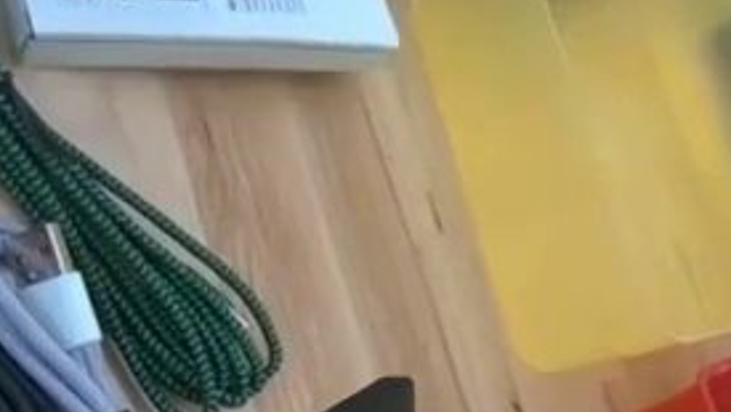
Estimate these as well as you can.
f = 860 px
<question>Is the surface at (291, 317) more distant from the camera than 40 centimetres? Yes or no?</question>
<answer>No</answer>
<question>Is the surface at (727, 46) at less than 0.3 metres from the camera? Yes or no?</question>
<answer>No</answer>
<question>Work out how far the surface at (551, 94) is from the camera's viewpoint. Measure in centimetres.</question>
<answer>I'd say 29.5 centimetres.</answer>
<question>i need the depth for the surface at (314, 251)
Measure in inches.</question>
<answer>Estimated at 11.1 inches.</answer>
